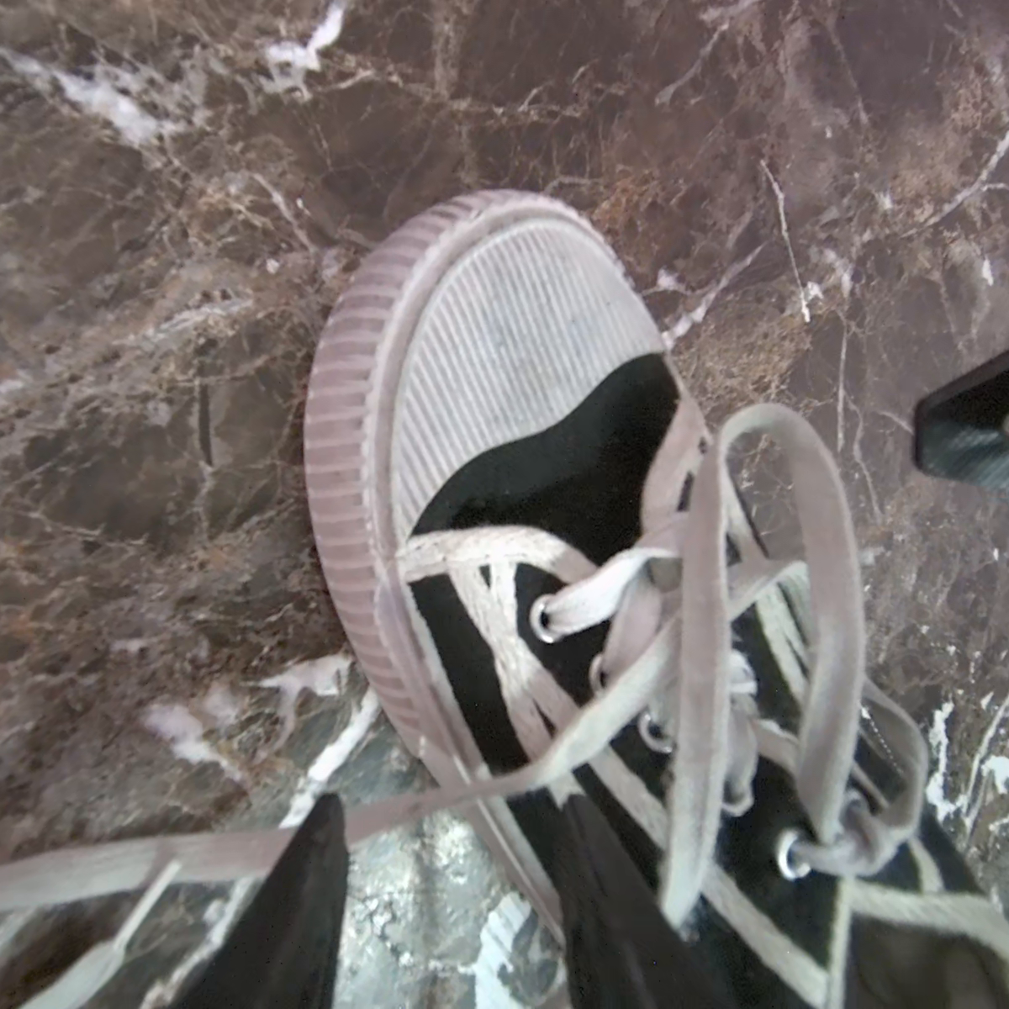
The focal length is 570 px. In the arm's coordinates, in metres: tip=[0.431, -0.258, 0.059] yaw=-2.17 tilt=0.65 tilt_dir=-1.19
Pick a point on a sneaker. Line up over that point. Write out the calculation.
Sneaker: at (536, 489)
Spot straight below the gripper: (365, 738)
Offset right in the picture ≈ 0.025 m
Offset up in the picture ≈ 0.054 m
Picture right, in the arm's axes = (cos(yaw), sin(yaw)) = (cos(-2.17), sin(-2.17)) = (-0.564, -0.826)
Picture up, in the arm's axes = (-sin(yaw), cos(yaw)) = (0.826, -0.564)
Move = offset right · picture right + offset up · picture up = 0.025 · (-0.564, -0.826) + 0.054 · (0.826, -0.564) = (0.031, -0.051) m
Target = tip + move = (0.431, -0.258) + (0.031, -0.051) = (0.462, -0.309) m
Distance to move = √(0.031² + (-0.051)²) = 0.060 m
Lined up already (within 0.02 m)? 0.060 ≥ 0.02, so no
